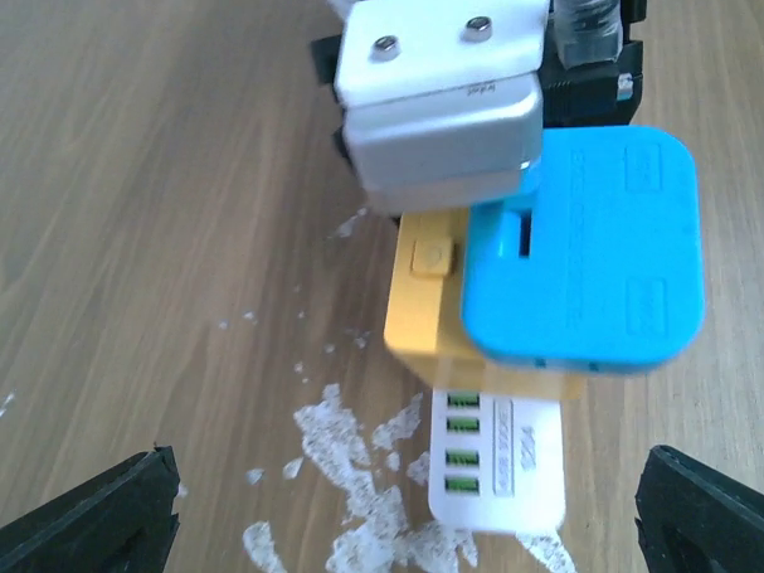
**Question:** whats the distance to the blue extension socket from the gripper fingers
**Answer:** 62 millimetres

